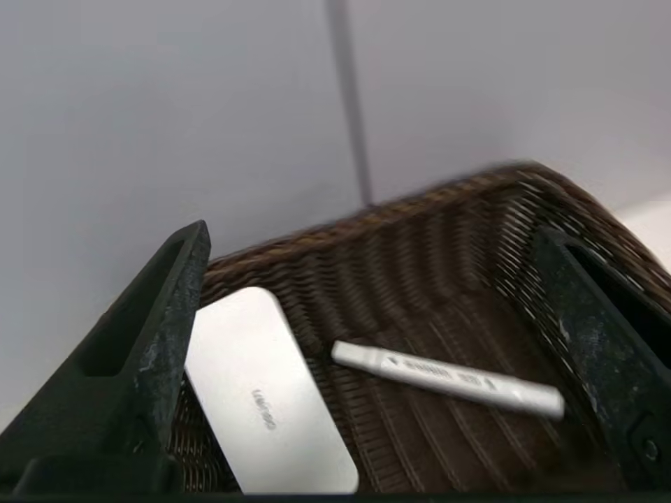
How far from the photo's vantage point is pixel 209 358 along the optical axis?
0.242 meters

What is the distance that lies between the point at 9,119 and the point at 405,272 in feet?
0.743

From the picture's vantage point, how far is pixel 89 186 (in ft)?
0.690

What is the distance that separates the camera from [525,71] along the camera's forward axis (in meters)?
0.236

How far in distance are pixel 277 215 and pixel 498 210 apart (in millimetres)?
140

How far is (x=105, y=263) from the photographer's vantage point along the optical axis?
246mm

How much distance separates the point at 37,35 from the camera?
0.162m

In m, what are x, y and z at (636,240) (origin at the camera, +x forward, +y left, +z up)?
(0.230, -0.155, 0.006)

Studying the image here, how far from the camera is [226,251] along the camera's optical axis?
10.48 inches

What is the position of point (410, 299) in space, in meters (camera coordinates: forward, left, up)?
(0.320, -0.053, -0.034)

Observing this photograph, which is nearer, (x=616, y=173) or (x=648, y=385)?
(x=648, y=385)

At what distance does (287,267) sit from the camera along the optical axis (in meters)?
0.269

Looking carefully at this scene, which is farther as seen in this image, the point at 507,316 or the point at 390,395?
the point at 507,316

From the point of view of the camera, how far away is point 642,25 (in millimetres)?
237

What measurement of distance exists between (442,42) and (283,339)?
0.555 ft

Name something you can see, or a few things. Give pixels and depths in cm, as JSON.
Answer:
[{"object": "white pen", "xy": [449, 378], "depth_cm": 27.9}, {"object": "flat white box", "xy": [269, 412], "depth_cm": 23.6}]

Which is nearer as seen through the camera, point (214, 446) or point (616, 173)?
point (214, 446)

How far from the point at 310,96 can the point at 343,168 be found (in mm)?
48
